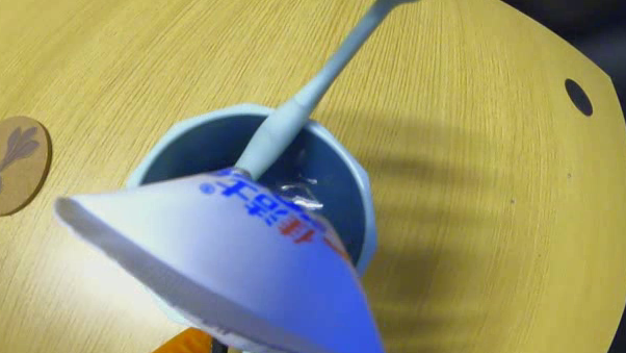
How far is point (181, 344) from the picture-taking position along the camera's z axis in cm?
10.1

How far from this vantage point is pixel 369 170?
21.2 cm

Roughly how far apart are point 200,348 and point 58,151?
0.588ft

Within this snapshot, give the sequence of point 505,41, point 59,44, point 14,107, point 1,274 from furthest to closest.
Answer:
point 505,41 → point 59,44 → point 14,107 → point 1,274

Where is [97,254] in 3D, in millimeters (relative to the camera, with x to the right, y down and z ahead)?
(-126, 54, 163)

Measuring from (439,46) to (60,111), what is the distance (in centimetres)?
32.0

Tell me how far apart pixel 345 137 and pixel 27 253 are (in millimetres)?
230

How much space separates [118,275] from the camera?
0.162 meters

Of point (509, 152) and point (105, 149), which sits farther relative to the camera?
point (509, 152)

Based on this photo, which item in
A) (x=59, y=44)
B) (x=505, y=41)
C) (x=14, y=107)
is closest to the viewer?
(x=14, y=107)

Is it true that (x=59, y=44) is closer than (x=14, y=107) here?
No

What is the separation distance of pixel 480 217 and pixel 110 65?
30.1cm

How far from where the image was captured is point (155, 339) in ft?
0.502

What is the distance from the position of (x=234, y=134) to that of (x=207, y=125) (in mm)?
12

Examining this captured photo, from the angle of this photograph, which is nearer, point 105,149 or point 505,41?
point 105,149

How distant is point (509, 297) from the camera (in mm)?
198

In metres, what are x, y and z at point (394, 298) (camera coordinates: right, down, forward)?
(0.052, 0.082, 0.186)

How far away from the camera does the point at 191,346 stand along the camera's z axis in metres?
0.100

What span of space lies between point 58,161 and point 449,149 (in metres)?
0.274

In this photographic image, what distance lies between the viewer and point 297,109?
9.5 cm

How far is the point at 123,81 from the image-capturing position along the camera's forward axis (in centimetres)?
20.5

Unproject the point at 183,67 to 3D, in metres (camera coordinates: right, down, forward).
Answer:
(-0.091, -0.091, 0.217)

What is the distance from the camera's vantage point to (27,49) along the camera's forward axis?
19.7 centimetres
